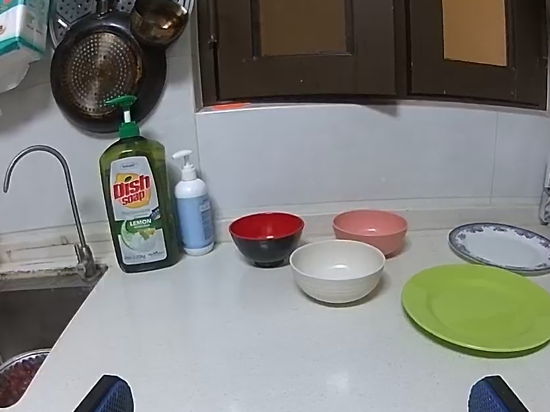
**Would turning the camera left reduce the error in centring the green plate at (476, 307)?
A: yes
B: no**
B

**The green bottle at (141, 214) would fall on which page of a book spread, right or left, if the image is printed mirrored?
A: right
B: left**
A

